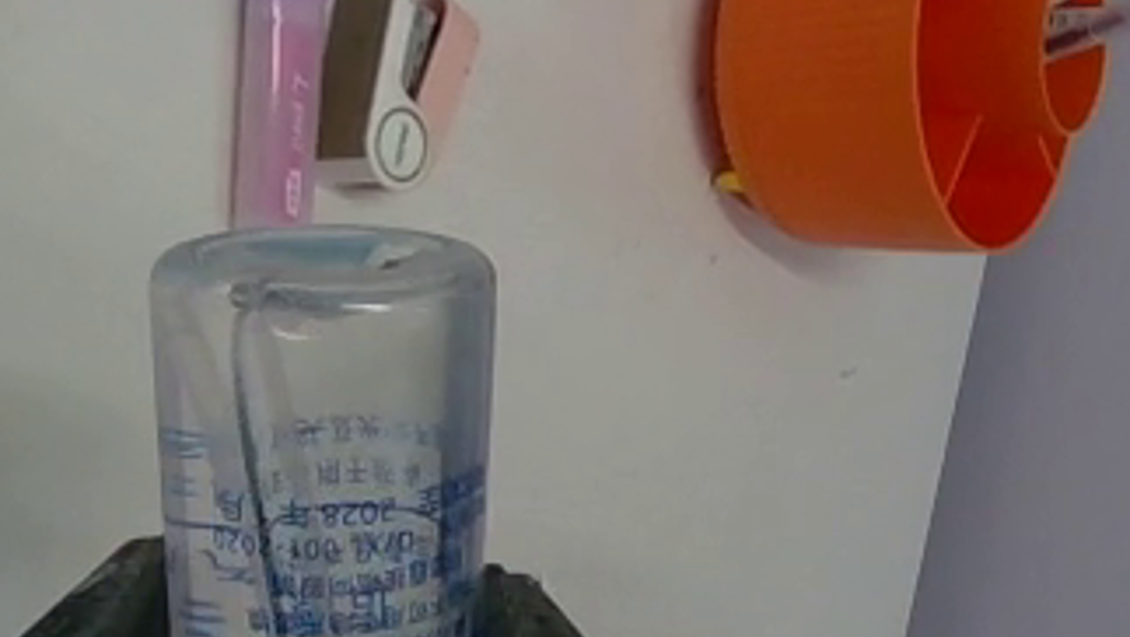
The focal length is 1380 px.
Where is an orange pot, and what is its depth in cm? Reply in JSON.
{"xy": [893, 43], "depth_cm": 45.5}
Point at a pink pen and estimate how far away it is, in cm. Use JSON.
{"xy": [285, 36], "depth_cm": 36.6}
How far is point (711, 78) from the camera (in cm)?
53.5
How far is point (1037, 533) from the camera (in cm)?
73.3
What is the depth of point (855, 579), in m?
0.67
